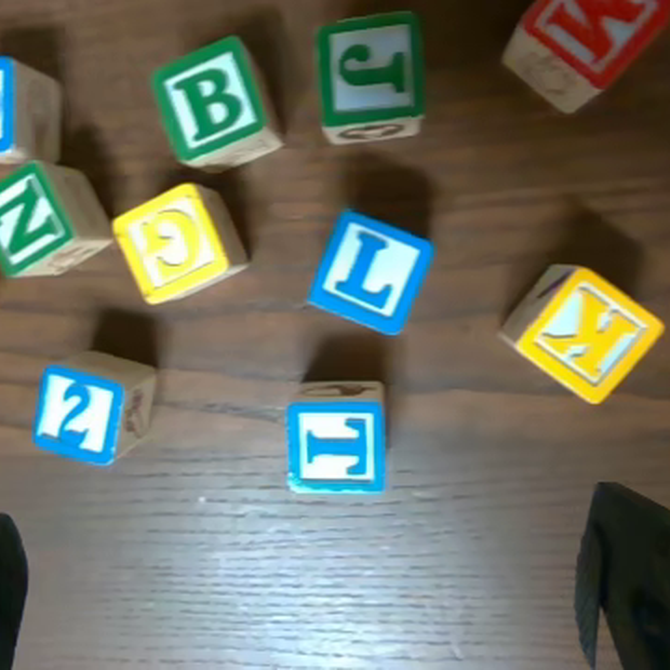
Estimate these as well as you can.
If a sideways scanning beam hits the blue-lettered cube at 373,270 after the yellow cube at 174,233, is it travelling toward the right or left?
right

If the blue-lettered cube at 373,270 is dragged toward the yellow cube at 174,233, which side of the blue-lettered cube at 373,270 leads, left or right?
left

